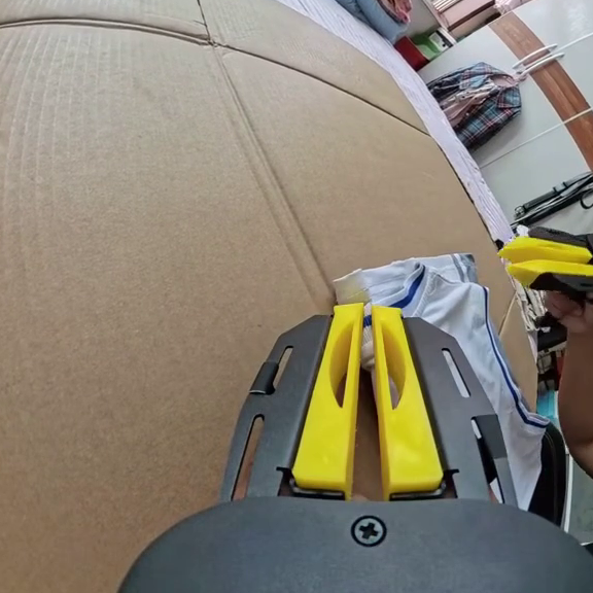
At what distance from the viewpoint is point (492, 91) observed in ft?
5.844

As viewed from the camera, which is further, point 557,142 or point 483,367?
point 557,142

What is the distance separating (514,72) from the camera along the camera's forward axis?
1732 millimetres

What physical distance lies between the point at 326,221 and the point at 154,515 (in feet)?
1.031

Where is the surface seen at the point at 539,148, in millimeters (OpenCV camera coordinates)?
(2151, -1434, 1828)

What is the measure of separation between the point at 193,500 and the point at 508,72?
345.3 centimetres

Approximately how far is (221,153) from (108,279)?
6.74 inches

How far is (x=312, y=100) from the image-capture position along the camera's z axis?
1.470ft

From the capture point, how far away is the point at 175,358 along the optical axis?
0.182 metres

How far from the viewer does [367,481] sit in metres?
0.221

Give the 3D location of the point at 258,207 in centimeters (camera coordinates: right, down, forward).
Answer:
(-3.8, -8.6, 27.6)

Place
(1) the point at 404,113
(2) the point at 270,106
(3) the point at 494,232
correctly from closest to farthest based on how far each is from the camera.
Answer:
1. (2) the point at 270,106
2. (1) the point at 404,113
3. (3) the point at 494,232

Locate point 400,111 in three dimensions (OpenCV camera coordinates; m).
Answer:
(0.310, -0.609, 0.791)

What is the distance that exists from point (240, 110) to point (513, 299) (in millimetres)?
959

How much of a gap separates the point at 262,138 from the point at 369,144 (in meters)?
0.283

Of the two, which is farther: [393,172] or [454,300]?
[393,172]

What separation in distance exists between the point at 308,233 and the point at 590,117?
315.8 centimetres

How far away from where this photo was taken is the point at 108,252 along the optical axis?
0.590ft

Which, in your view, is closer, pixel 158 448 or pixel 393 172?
pixel 158 448

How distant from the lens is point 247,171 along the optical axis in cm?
28.6

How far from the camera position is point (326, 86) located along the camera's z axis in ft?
1.695

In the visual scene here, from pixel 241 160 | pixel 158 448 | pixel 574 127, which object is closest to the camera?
pixel 158 448

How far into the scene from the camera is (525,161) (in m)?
1.964
